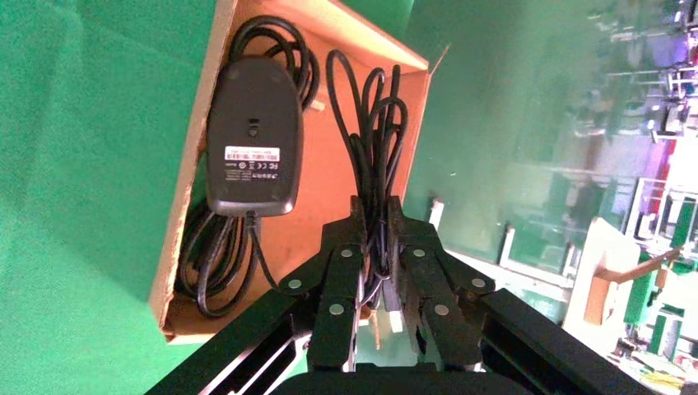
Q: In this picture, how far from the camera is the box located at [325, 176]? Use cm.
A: 32.6 cm.
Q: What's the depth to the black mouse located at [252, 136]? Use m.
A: 0.216 m.
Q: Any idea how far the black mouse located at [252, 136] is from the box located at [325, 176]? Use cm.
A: 11.7 cm.
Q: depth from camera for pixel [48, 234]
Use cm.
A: 20.3 cm.
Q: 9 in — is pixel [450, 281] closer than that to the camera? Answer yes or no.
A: Yes.
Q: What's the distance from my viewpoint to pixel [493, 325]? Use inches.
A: 3.6 in.
